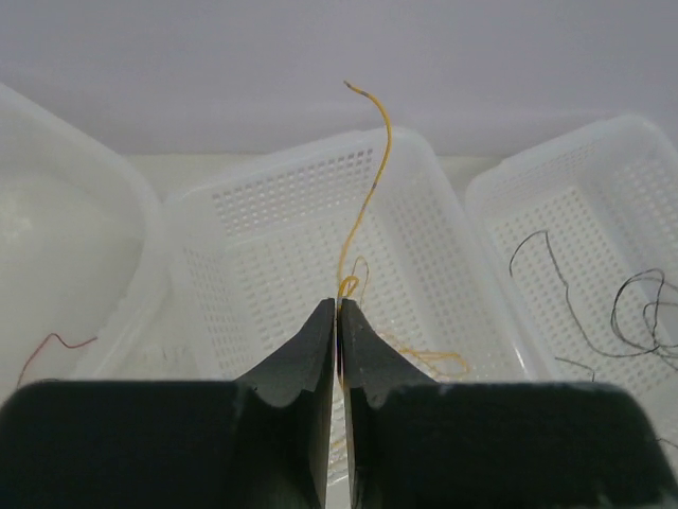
Does the point at [39, 42] or the point at [191, 372] sit farther from the camera? the point at [191, 372]
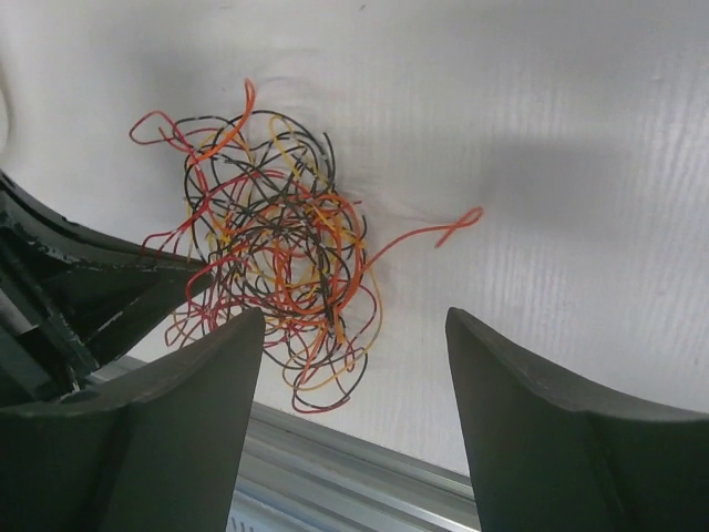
Does the point at [298, 201] or the point at [615, 157] sit farther from the camera? the point at [298, 201]
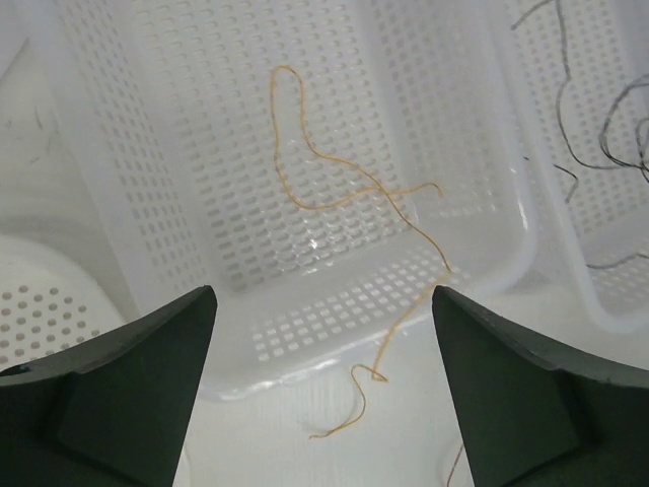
Does the point at [81, 422] or the point at [272, 36] sit farther from the camera? the point at [272, 36]
